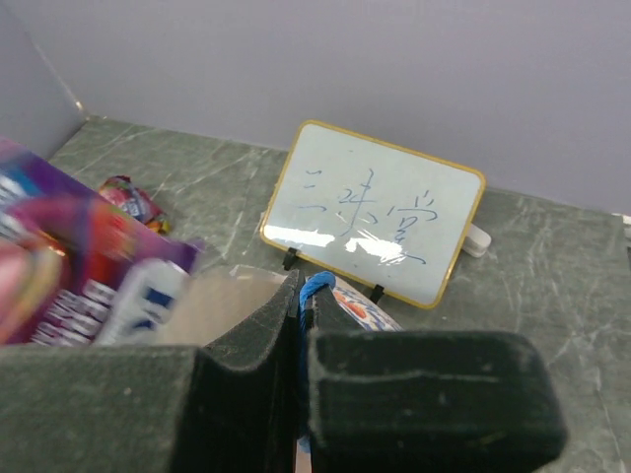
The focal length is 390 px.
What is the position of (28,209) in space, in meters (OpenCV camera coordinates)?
(-0.132, -0.011, 0.171)

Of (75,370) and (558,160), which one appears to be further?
(558,160)

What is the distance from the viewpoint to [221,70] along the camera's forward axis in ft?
2.25

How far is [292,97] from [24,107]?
0.56 m

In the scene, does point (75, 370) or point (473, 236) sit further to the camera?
point (473, 236)

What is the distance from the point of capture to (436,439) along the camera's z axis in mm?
35

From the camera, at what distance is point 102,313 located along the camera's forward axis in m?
0.19

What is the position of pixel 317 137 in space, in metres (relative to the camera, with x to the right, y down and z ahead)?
(-0.008, -0.153, 0.617)

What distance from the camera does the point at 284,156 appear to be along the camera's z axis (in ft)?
2.55

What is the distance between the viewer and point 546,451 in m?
0.04

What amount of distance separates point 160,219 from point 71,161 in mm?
314

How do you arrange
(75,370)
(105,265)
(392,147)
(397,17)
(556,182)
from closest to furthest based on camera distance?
1. (75,370)
2. (105,265)
3. (397,17)
4. (392,147)
5. (556,182)

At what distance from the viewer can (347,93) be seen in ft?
2.11

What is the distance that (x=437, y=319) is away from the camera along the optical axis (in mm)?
566

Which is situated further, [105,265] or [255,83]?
[255,83]

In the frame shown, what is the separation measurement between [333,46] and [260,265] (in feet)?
1.18

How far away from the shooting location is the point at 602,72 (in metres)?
0.49

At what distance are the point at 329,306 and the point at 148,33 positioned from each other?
28.94 inches

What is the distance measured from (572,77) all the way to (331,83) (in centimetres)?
34.4

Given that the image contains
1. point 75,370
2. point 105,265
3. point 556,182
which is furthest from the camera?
point 556,182

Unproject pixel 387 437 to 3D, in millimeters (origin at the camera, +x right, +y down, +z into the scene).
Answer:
(6, 19, 35)

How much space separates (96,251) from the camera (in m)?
0.19

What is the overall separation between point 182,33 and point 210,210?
30.2cm
